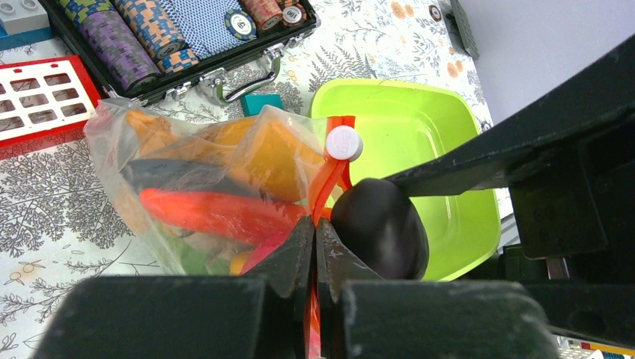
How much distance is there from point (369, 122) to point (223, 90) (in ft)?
0.782

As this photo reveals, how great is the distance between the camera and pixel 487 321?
0.103ft

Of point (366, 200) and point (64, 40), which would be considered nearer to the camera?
point (366, 200)

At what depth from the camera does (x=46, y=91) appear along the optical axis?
0.264 m

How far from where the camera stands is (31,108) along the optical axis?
25.7 cm

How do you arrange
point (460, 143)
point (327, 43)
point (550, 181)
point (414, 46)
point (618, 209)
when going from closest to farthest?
point (618, 209)
point (550, 181)
point (327, 43)
point (460, 143)
point (414, 46)

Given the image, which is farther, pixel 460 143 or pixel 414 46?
pixel 414 46

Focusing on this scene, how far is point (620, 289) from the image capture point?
95 millimetres

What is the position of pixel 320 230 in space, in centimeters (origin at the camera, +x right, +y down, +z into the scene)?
(0.0, 1.8, 12.3)

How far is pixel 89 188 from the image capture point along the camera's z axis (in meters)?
0.295

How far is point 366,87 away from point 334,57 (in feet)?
0.425

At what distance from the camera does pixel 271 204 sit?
6.02 inches

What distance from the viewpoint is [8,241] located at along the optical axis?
0.257m

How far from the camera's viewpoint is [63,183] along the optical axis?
285 millimetres

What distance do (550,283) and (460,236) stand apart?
1.569 ft

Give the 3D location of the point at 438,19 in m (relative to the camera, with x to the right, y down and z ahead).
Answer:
(0.272, -0.374, 0.728)

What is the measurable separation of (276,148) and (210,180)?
4.6 cm

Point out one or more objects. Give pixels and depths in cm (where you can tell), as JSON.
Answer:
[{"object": "red brick plate", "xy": [45, 97], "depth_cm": 26.5}, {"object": "zipper", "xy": [329, 179], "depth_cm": 14.2}, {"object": "teal brick", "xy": [261, 102]}]
